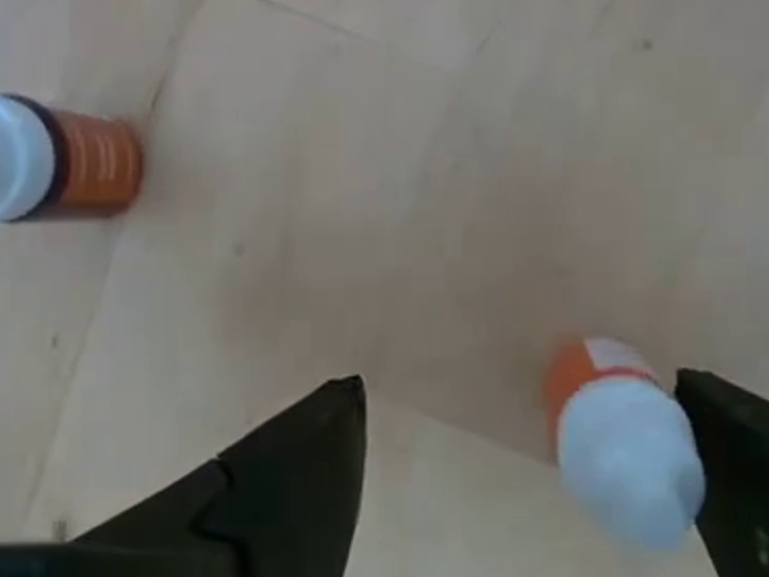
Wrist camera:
hand lateral shift for the small orange bottle: Right by 1.0 centimetres
